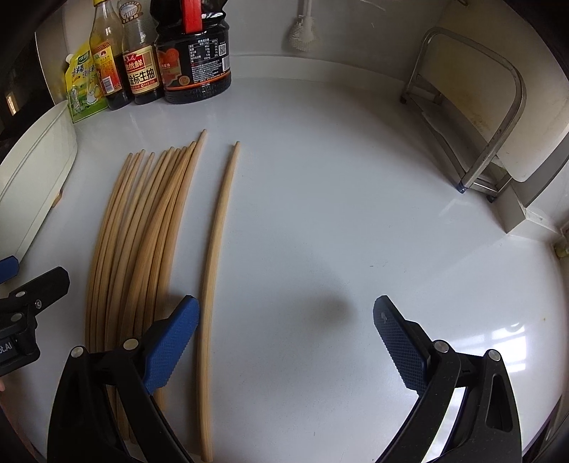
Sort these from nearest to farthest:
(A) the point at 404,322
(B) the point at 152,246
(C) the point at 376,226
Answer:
1. (A) the point at 404,322
2. (B) the point at 152,246
3. (C) the point at 376,226

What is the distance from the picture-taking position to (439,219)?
0.163m

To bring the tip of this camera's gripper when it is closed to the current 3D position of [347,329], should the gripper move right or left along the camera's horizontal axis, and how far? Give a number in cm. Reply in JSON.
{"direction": "right", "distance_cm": 3.5}

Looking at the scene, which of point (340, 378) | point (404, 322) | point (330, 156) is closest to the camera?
point (404, 322)

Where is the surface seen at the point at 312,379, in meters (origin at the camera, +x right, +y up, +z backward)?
(0.014, -0.075, -0.102)

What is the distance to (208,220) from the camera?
0.145 metres

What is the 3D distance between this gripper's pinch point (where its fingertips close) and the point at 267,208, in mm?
66

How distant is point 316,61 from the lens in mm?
251

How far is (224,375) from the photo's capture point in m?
0.100

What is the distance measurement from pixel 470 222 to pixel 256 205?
0.703 feet

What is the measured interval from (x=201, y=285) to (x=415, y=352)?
11.6 cm

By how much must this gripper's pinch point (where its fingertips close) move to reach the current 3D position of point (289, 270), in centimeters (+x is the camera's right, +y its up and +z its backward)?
(0.1, 2.0, -0.3)

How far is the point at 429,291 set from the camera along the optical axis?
13.0cm

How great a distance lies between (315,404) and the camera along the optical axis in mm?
95

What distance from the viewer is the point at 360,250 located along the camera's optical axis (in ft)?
0.467

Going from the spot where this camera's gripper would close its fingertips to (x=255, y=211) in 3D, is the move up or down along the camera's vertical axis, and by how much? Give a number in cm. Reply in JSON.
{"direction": "up", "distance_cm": 5.8}

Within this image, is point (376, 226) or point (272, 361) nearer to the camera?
point (272, 361)

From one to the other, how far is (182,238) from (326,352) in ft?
0.380

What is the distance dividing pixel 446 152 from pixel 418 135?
0.051 metres

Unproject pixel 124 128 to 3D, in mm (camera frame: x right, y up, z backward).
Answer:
(-218, 155, -206)

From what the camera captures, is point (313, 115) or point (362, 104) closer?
point (313, 115)

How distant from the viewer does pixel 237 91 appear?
247 mm

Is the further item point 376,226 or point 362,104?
point 362,104

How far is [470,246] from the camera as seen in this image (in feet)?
0.501

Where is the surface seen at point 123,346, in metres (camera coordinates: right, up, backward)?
(-0.063, -0.041, -0.061)

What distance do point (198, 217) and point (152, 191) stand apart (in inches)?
1.99

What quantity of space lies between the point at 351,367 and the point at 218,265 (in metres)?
0.100
